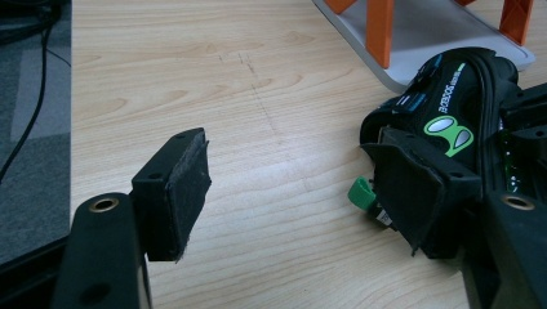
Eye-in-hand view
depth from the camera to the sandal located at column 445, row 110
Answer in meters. 0.184
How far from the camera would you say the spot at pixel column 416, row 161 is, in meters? 0.083
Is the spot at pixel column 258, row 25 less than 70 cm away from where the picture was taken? Yep.
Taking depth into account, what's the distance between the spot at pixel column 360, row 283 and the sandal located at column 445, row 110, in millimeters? 127
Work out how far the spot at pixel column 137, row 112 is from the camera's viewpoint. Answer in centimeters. 23.1
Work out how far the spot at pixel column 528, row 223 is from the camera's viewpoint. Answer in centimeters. 6.0
